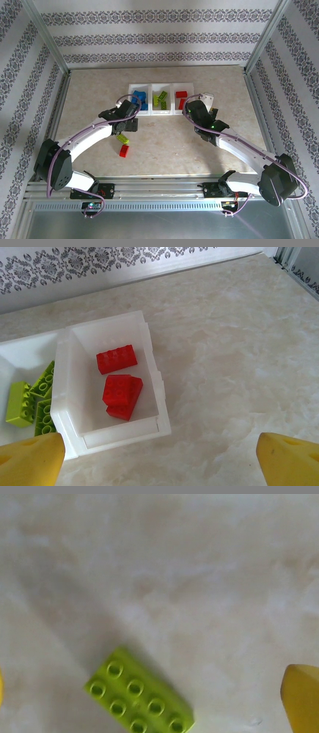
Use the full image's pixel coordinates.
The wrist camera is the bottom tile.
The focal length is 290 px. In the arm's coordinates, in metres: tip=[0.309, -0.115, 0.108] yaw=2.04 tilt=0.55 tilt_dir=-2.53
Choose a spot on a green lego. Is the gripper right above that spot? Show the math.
Green lego: pixel (138, 702)
Where the gripper would land: (154, 637)
Error right in the image ≈ -0.009 m
Error up in the image ≈ -0.037 m
Image right, in the arm's axes = (cos(yaw), sin(yaw)) = (cos(2.04), sin(2.04)) = (-0.452, 0.892)
Image up, in the arm's axes = (-sin(yaw), cos(yaw)) = (-0.892, -0.452)
Move = error right × image right + error up × image up = -0.009 × (-0.452, 0.892) + (-0.037) × (-0.892, -0.452) = (0.037, 0.009) m
Goal = tip + move = (0.309, -0.115) + (0.037, 0.009) = (0.346, -0.106) m
Length of the move = √(0.037² + 0.009²) = 0.038 m
Lined up (within 0.02 m)? 0.038 ≥ 0.02, so no
